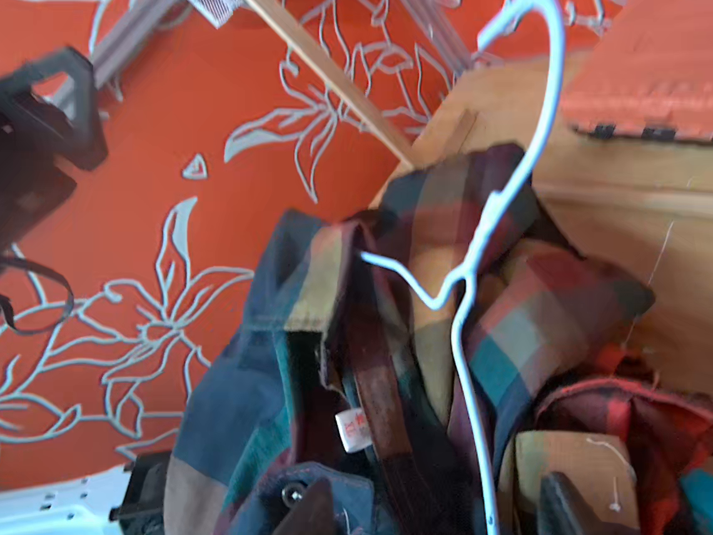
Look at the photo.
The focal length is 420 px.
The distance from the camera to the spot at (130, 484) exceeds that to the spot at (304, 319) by 252 millimeters.
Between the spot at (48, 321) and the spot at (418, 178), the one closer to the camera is the spot at (418, 178).
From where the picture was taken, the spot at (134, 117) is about 696 millimeters away.
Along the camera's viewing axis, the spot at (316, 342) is 249 millimeters out.
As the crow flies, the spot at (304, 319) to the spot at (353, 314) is 27 millimeters.
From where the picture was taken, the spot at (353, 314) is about 249 millimeters away.
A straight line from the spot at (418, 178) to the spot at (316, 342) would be 153 millimeters long.
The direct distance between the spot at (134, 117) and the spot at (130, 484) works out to 470 millimeters.
